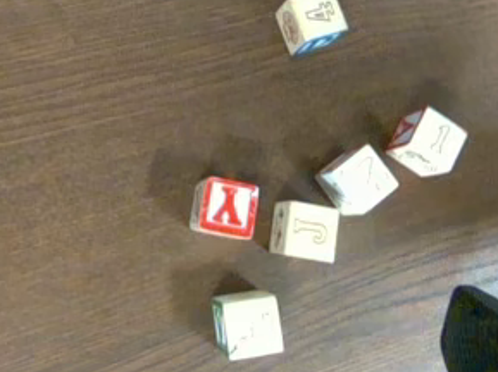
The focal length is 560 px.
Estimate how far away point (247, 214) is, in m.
0.313
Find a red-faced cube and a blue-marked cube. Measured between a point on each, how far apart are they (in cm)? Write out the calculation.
Red-faced cube: at (224, 207), depth ≈ 31.2 cm
Blue-marked cube: at (307, 16), depth ≈ 34.4 cm
Offset in the image plane ≈ 12.5 cm
Depth offset = 34.4 − 31.2 = 3.2 cm
Total distance = √(offset in the image plane² + depth offset²) = √(12.5² + 3.2²) = 12.9 cm
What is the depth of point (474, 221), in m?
0.366
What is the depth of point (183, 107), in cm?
35.3
